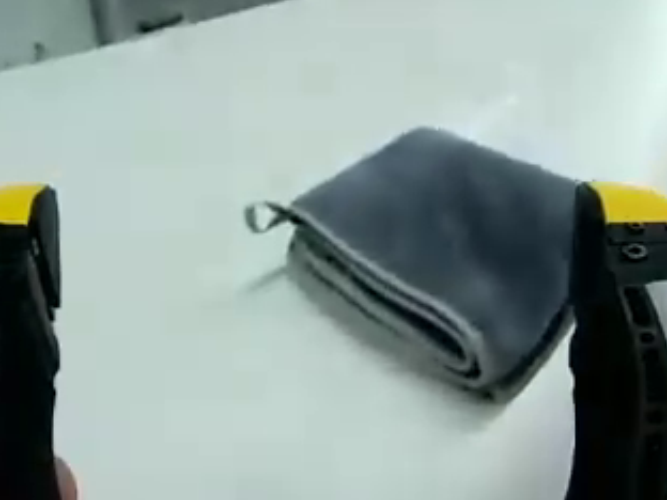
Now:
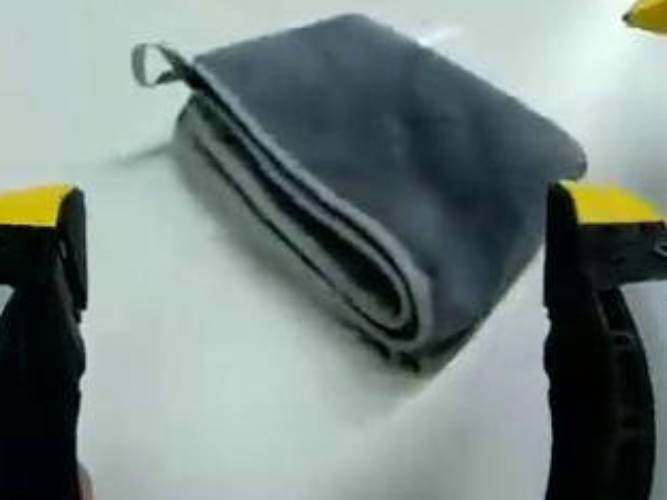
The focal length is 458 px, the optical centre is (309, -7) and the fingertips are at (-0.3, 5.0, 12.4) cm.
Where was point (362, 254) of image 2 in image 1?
[434, 325]
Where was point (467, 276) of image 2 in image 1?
[516, 322]
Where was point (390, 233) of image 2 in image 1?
[450, 307]
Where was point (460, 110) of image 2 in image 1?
[505, 196]
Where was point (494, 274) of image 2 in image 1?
[535, 321]
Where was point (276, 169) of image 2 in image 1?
[365, 274]
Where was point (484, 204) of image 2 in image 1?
[525, 268]
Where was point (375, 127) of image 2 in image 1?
[436, 226]
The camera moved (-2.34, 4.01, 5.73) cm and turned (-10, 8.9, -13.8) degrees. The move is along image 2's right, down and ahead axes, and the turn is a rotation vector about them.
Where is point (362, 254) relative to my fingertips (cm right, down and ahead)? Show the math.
Same point in image 1: (434, 325)
Lens distortion: too large to triangulate
Depth ≈ 15.5 cm
Right of the camera ≈ 2.1 cm
Down from the camera ≈ 10.1 cm
From the fingertips = (right, down, depth) - fingertips = (2.1, 10.1, 15.5) - (-0.3, 5.0, 12.4) = (2.4, 5.1, 3.1) cm
Between the fingers? no
